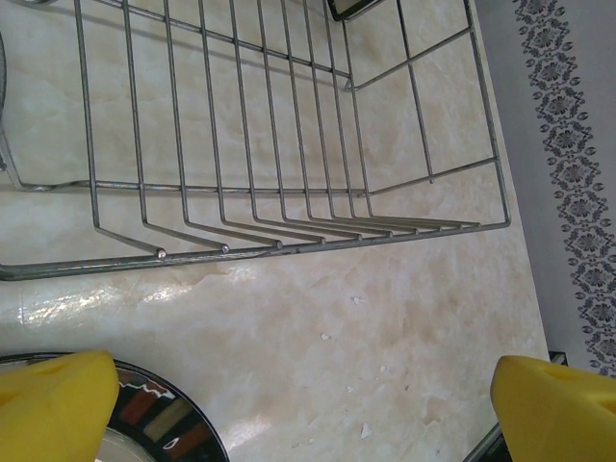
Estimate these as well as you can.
Find the distance between the spot at pixel <549, 249> and the camera.
Answer:
0.671 m
Going by depth from the camera, is the spot at pixel <170, 357> the nearer one relative to the spot at pixel <486, 384>?
Answer:
yes
Tell me the distance between the spot at pixel <170, 357> and the spot at pixel <549, 249>.
Answer:
0.683 m
Has the spot at pixel <371, 396> got more than 0.1 m of space between it and the camera?
Answer:
yes
Is the spot at pixel <450, 130> further away from the camera than the spot at pixel <269, 22>?
Answer:
yes
